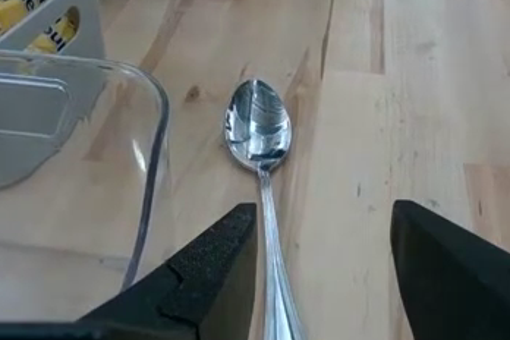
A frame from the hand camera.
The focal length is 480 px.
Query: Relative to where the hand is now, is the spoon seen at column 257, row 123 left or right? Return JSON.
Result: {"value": "left"}
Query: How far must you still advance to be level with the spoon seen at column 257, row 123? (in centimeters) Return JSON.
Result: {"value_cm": 16.0}
